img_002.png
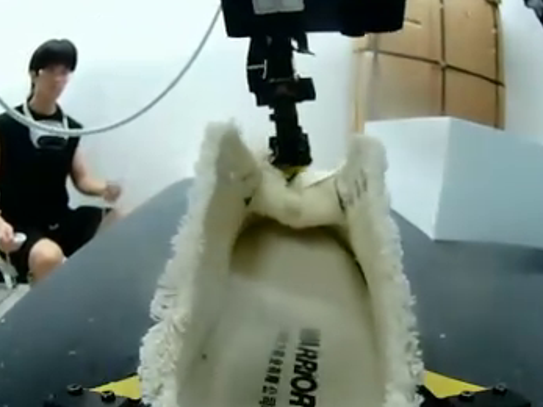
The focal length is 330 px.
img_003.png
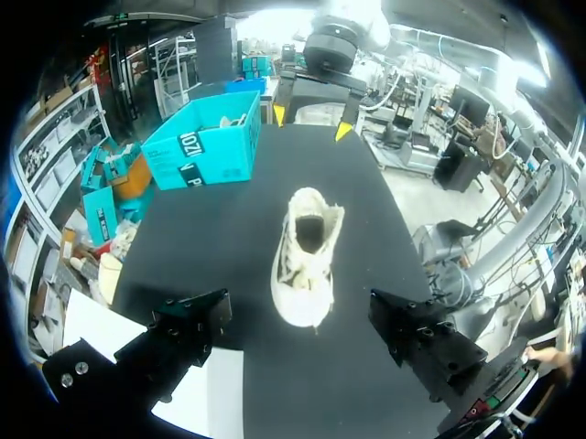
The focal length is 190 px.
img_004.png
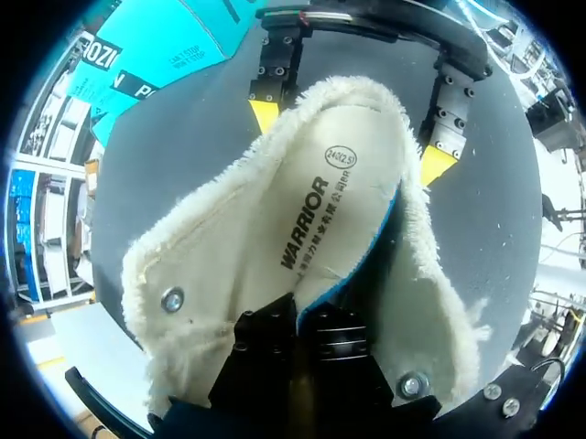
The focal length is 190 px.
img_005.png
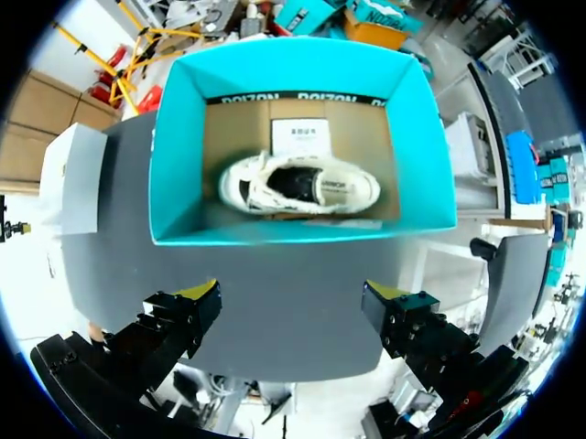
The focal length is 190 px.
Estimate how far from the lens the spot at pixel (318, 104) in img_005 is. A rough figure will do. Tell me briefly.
It's about 34 cm away.
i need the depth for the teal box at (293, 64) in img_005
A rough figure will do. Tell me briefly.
I'd estimate 24 cm.
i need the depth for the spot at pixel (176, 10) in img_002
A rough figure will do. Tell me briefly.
139 cm.
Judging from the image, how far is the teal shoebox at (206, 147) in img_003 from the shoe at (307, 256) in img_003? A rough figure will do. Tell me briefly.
That's roughly 34 cm.
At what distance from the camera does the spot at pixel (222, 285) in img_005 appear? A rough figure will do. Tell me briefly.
The spot at pixel (222, 285) in img_005 sits about 35 cm away.
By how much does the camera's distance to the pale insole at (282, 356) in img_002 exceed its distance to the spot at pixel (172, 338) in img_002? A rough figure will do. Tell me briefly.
Estimated 3 cm.
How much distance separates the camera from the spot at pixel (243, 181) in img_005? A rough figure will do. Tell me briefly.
That's 28 cm.
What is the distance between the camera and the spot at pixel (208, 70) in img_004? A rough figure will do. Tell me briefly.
Close to 15 cm.
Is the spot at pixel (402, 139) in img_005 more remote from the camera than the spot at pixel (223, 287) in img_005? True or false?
False.
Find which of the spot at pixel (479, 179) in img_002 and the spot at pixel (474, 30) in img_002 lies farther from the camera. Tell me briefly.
The spot at pixel (474, 30) in img_002 is more distant.
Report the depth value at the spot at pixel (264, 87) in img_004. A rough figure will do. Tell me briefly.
About 10 cm.
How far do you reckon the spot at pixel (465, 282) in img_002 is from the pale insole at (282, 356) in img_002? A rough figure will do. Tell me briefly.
It comes to 20 cm.
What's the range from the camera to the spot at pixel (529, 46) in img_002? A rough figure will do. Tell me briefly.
118 cm, roughly.
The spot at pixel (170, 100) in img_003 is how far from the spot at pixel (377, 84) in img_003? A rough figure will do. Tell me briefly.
414 cm
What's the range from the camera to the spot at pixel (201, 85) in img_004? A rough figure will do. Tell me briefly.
It's 15 cm away.
